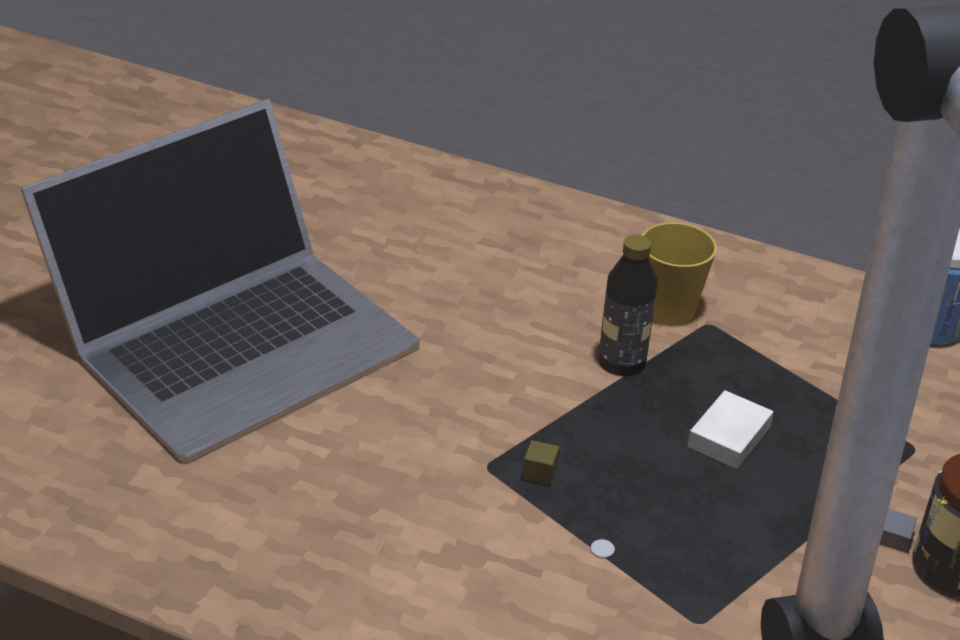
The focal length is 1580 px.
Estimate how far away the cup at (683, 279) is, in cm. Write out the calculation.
Real span ≈ 11.7 cm
Endpoints: (677, 223), (689, 320)
Span in pixels = √((689 − 677)² + (320 − 223)²) = 98 px
Distance = focal length × real span ÷ span in pixels = 1580 × 11.7 ÷ 98 = 188.6 cm
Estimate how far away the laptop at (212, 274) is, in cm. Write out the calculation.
Real span ≈ 35.6 cm
Endpoints: (146, 142), (282, 415)
Span in pixels = √((282 − 146)² + (415 − 142)²) = 305 px
Distance = focal length × real span ÷ span in pixels = 1580 × 35.6 ÷ 305 = 184.4 cm
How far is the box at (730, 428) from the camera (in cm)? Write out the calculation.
Real span ≈ 6.6 cm
Endpoints: (702, 416), (758, 441)
Span in pixels = √((758 − 702)² + (441 − 416)²) = 61 px
Distance = focal length × real span ÷ span in pixels = 1580 × 6.6 ÷ 61 = 171.0 cm
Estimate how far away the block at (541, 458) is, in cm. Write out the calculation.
Real span ≈ 4.2 cm
Endpoints: (536, 482), (545, 443)
Span in pixels = √((545 − 536)² + (482 − 443)²) = 40 px
Distance = focal length × real span ÷ span in pixels = 1580 × 4.2 ÷ 40 = 165.9 cm
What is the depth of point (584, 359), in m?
1.822
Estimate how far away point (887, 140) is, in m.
3.438
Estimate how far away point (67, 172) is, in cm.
173.6
